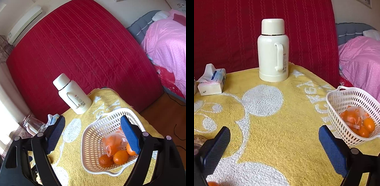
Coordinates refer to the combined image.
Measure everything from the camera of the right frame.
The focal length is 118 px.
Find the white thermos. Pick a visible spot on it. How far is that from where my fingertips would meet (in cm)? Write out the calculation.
Where the fingertips would meet: pixel (274, 124), depth ≈ 13.1 cm
White thermos: pixel (273, 52), depth ≈ 39.3 cm
Forward = object depth - fingertip depth = 39.3 - 13.1 = 26.2 cm
Right of the fingertips ≈ -0.1 cm
Down from the fingertips ≈ -18.0 cm
Total distance = sqrt(forward^2 + right^2 + down^2) = sqrt(26.2^2 + (-0.1)^2 + (-18.0)^2) = 31.8 cm
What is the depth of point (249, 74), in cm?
51.3
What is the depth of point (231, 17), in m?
0.74
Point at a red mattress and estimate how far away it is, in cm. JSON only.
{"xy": [245, 15], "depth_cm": 77.2}
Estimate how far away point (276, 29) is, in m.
0.37
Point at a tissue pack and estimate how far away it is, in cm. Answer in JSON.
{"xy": [212, 80], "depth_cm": 38.5}
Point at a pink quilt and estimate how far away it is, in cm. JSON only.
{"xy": [369, 63], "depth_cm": 81.7}
